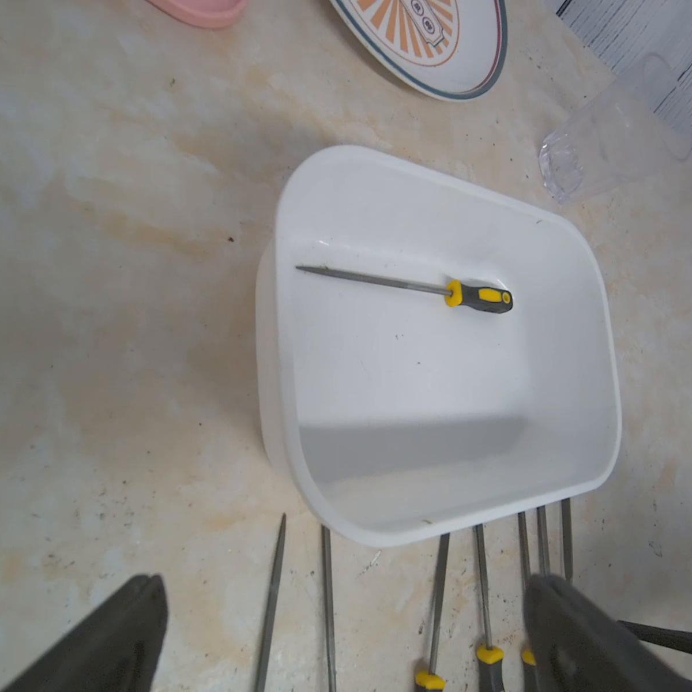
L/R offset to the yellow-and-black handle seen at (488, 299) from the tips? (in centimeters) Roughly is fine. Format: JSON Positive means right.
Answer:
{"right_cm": 11}
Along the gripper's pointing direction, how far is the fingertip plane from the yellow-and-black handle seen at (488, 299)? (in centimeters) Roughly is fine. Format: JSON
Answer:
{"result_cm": 20}
